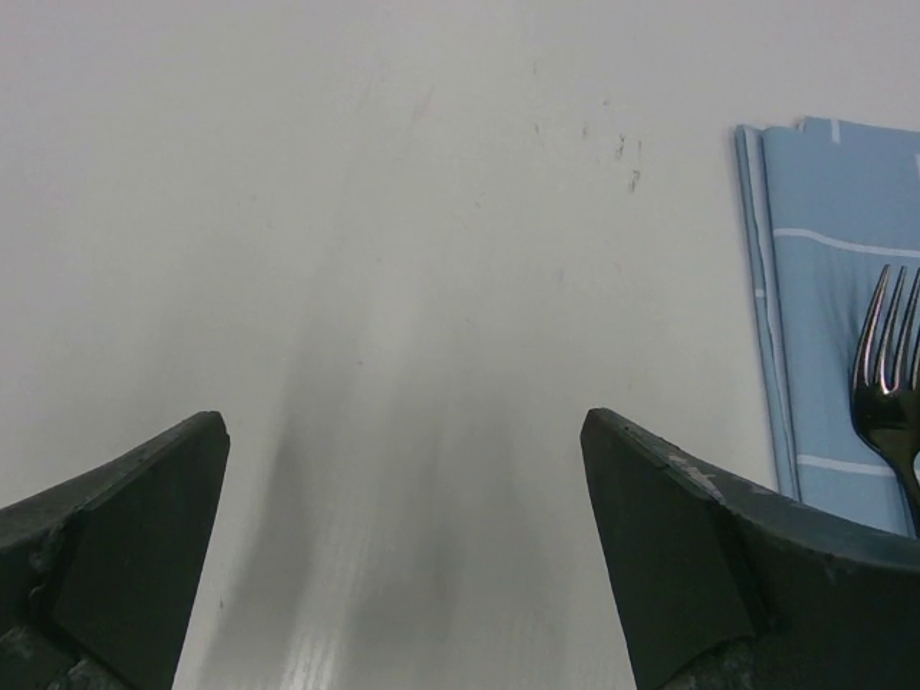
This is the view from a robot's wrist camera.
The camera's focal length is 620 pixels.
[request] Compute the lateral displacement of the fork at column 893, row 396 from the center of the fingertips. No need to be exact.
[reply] right: 16 cm
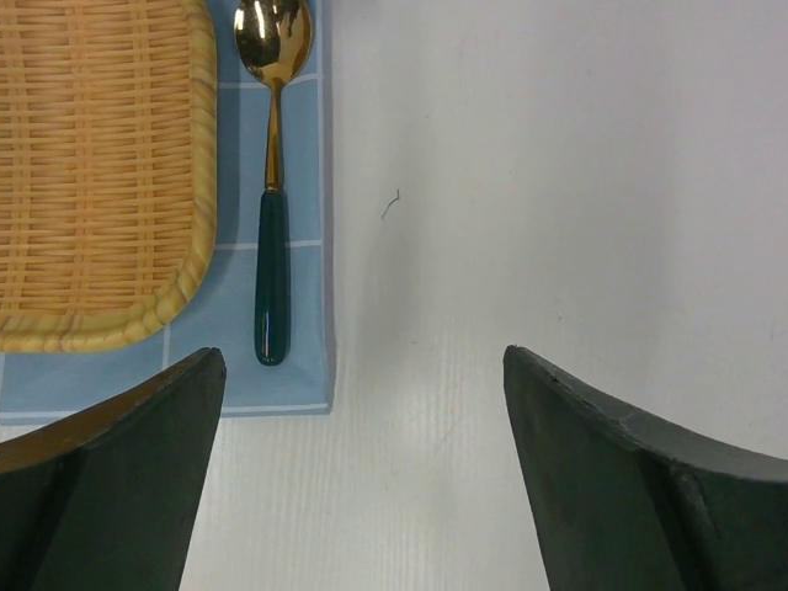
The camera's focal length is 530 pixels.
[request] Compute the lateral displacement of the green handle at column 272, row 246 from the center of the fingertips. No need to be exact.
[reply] left: 4 cm
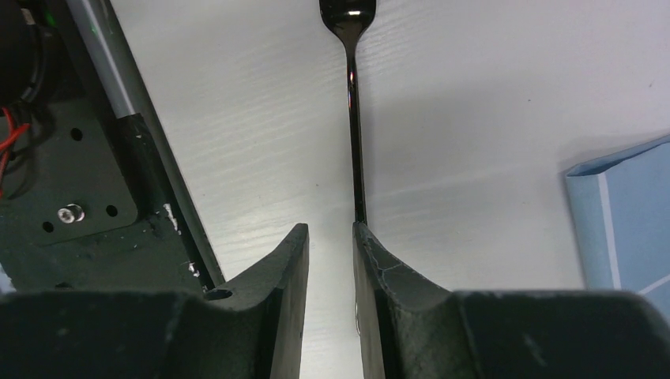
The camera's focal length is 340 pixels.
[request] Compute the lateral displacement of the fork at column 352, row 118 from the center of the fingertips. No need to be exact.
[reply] right: 1 cm
